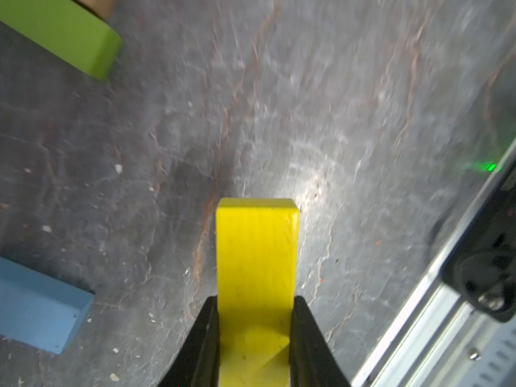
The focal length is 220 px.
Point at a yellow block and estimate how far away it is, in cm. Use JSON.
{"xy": [256, 223], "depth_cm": 7.5}
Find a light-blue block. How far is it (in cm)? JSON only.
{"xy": [4, 299], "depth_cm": 11.2}
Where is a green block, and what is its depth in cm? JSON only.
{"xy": [56, 23], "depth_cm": 10.1}
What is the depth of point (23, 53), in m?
0.111
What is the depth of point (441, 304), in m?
0.170
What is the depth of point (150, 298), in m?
0.138
